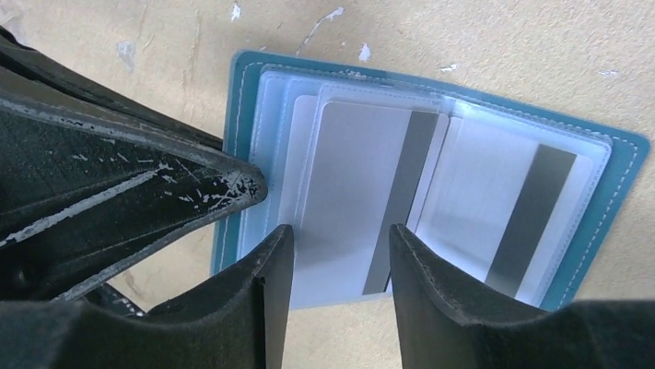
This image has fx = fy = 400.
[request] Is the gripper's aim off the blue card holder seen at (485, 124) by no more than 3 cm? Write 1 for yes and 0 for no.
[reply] 0
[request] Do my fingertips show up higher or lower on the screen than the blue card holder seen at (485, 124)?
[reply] lower
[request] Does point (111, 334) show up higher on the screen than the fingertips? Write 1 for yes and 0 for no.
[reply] 0
